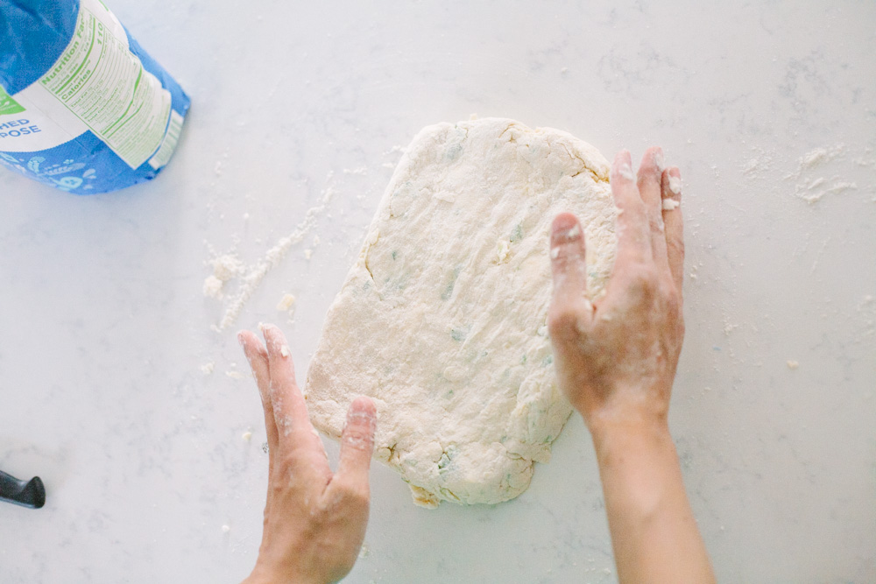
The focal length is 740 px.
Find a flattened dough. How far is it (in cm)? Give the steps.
Position in the image: (462, 307)
Edge pixels: (414, 499), (514, 123)
Size in pixels = sqrt((514 - 414)^2 + (499 - 123)^2) = 389 px
Real size ≈ 24.0 cm
Distance = focal length * real size / size in pixels = 740 * 24.0 / 389 = 45.7 cm
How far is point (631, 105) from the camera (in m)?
0.505
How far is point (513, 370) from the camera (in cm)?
44.3
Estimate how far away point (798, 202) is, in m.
0.484
